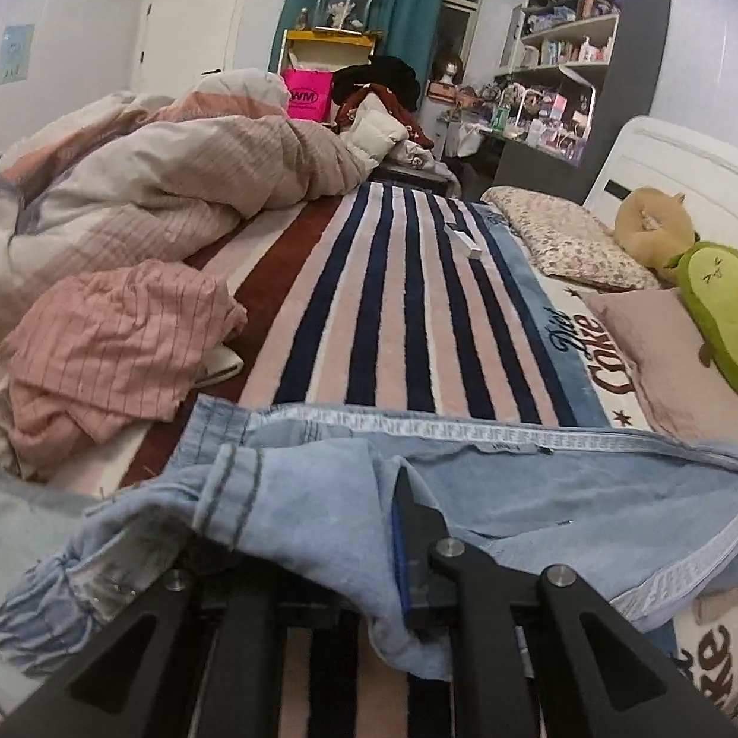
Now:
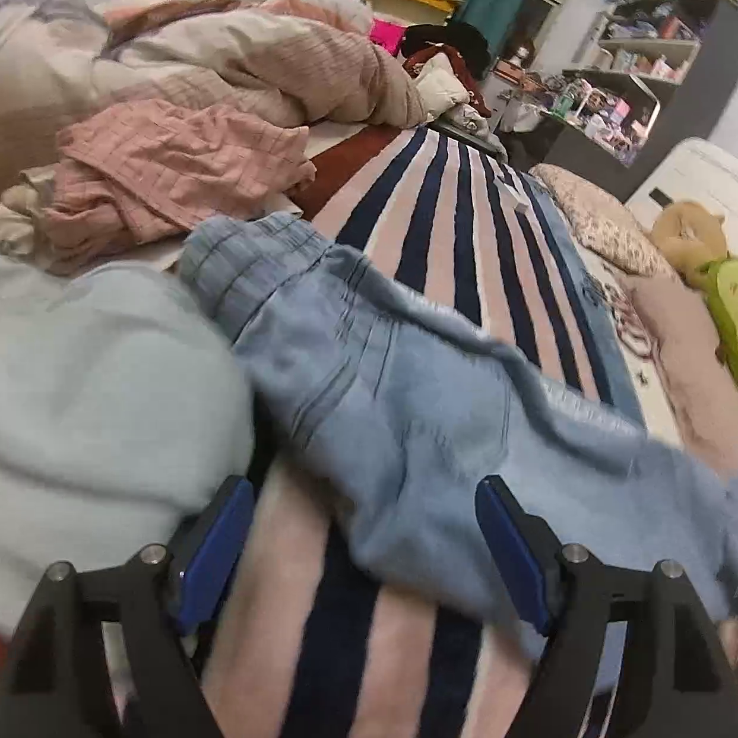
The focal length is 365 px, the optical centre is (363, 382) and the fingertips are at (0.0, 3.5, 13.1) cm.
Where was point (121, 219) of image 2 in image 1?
[77, 427]
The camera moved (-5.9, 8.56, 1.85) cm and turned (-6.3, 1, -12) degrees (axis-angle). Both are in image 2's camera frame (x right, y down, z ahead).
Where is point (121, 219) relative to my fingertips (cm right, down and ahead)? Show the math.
Match in image 1: (77, 427)
Lens distortion: too large to triangulate
Estimated depth ≈ 21.3 cm
Right of the camera ≈ -18.6 cm
Down from the camera ≈ -12.5 cm
Offset = (right, down, depth) − fingertips = (-18.6, -12.5, 21.3) − (0.0, 3.5, 13.1) = (-18.6, -16.0, 8.2) cm
Between the fingers? no
